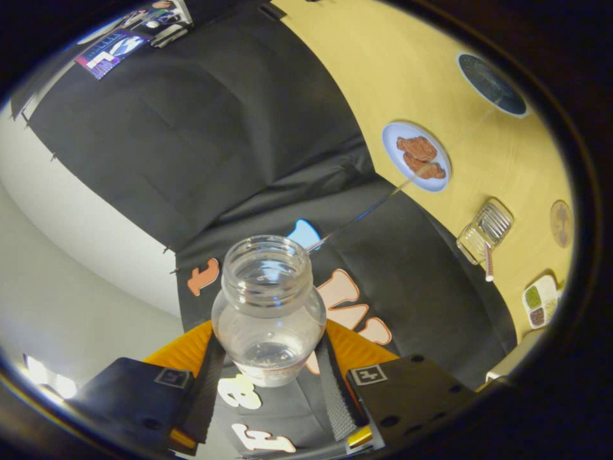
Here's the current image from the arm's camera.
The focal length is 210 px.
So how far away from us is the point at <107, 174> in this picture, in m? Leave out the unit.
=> 0.593
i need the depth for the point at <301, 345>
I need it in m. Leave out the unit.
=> 0.095
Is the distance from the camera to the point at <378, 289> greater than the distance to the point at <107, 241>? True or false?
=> false
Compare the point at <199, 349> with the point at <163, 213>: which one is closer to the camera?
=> point at <199, 349>
